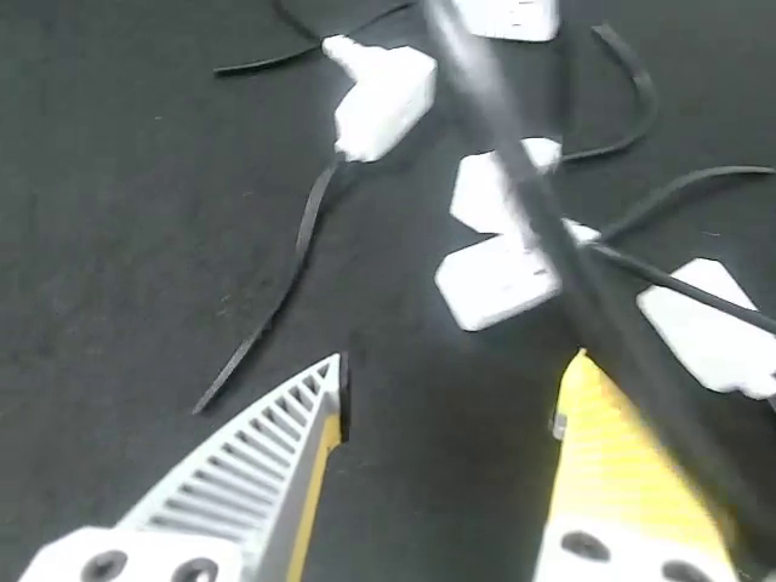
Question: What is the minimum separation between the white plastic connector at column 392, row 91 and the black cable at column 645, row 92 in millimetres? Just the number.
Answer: 70

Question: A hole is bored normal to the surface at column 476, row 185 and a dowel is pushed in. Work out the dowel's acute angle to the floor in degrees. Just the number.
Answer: 42

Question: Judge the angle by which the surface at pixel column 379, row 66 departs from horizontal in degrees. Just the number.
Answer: 32

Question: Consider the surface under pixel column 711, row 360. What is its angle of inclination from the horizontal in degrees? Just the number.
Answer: 79

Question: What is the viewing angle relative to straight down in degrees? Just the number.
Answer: 24

